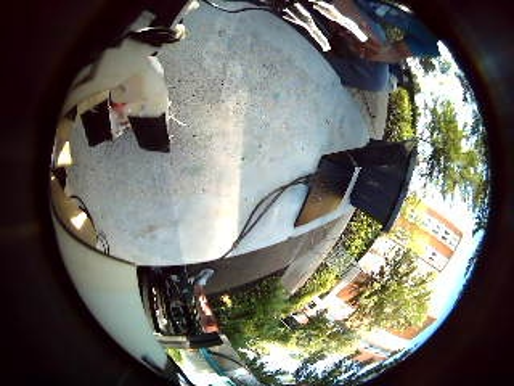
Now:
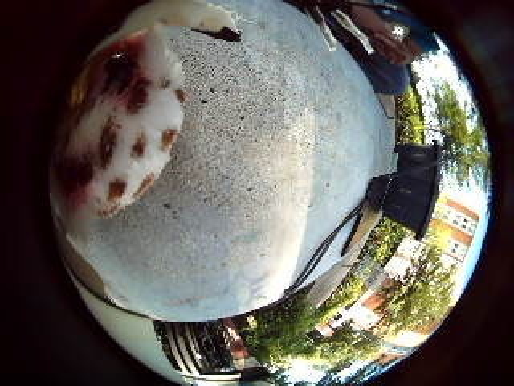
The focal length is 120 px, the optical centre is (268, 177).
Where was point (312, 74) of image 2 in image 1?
[253, 65]
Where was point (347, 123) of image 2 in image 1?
[287, 102]
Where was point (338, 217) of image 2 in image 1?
[276, 179]
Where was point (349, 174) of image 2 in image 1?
[288, 144]
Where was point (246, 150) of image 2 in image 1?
[194, 112]
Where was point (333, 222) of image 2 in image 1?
[271, 182]
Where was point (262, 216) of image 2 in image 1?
[202, 156]
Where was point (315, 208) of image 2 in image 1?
[248, 162]
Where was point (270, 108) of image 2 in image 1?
[212, 89]
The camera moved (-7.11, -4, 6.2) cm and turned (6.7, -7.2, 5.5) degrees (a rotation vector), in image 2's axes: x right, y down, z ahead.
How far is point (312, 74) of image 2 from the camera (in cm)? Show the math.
In image 1: (253, 65)
Lens distortion: too large to triangulate
Estimated depth ≈ 10.5 cm
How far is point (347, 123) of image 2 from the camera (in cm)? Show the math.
In image 1: (287, 102)
Lens distortion: too large to triangulate
Estimated depth ≈ 15.4 cm
